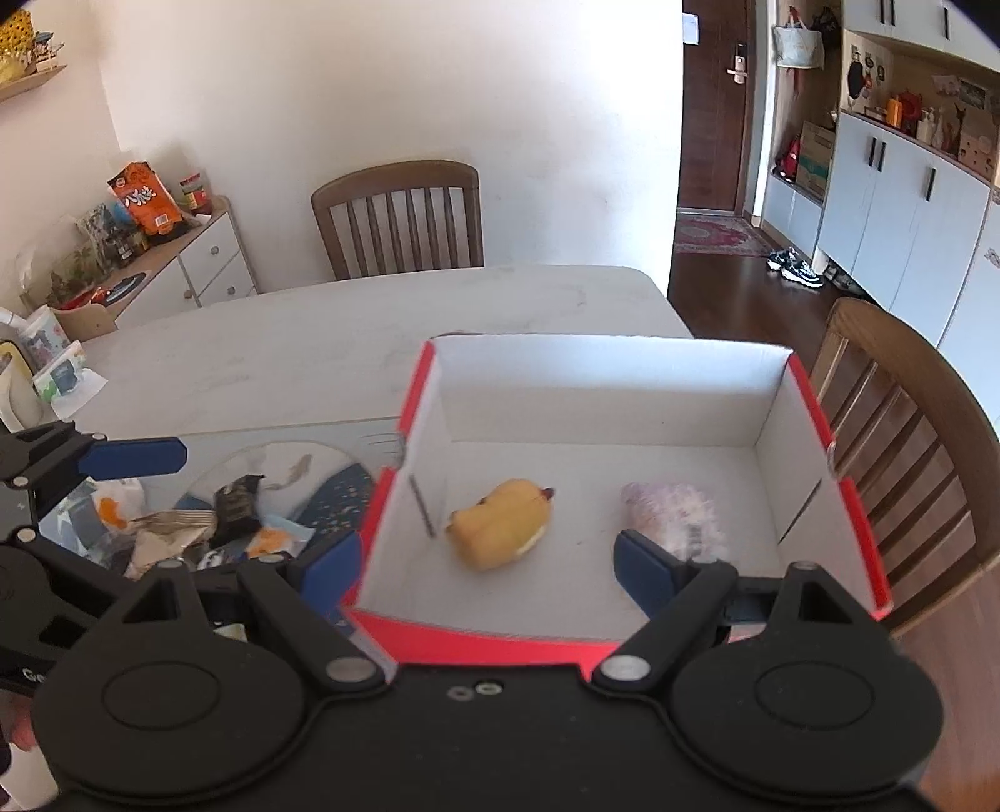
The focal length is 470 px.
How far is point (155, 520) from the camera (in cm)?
32.4
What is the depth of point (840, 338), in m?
0.547
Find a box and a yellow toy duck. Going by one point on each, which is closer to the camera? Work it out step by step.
Box: pixel (823, 479), depth ≈ 24.3 cm
Yellow toy duck: pixel (500, 521), depth ≈ 30.1 cm
Comparison: 24.3 < 30.1
Answer: box
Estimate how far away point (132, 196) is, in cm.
84.6
